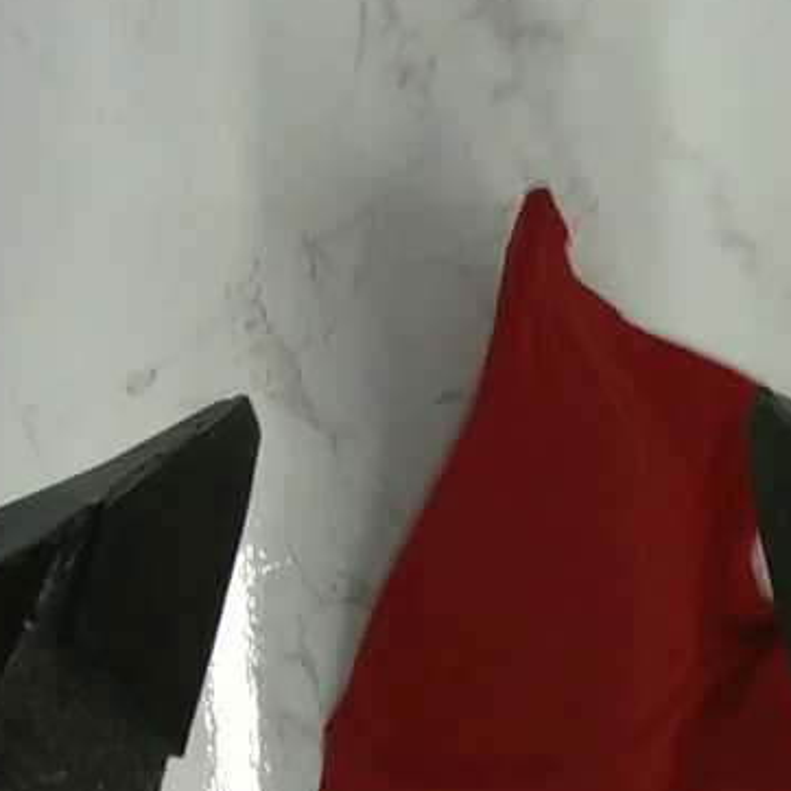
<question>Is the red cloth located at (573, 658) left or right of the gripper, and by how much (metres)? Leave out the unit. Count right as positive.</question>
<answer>+0.027</answer>
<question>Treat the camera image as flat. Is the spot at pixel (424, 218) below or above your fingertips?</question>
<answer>above</answer>
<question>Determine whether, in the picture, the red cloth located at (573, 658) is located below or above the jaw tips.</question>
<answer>below</answer>
